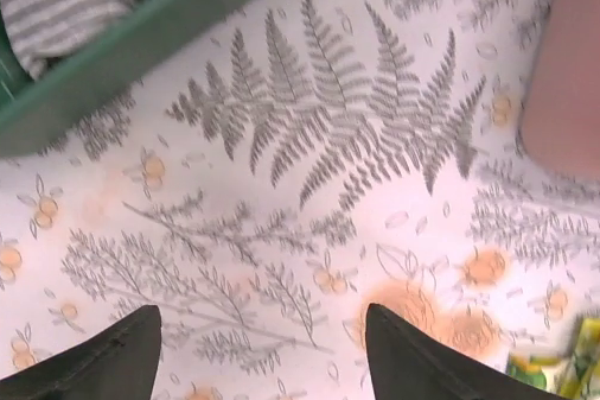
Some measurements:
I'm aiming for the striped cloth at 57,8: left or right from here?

Compared with the jaws, the striped cloth at 57,8 is off to the left.

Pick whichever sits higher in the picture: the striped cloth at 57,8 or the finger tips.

In the picture, the striped cloth at 57,8 appears higher than the finger tips.

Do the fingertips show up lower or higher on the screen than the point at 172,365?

In the image, the fingertips appear higher than the point at 172,365.

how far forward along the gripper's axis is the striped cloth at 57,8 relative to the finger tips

Along the tool axis, the striped cloth at 57,8 sits beyond the tool tip by 9.2 centimeters.

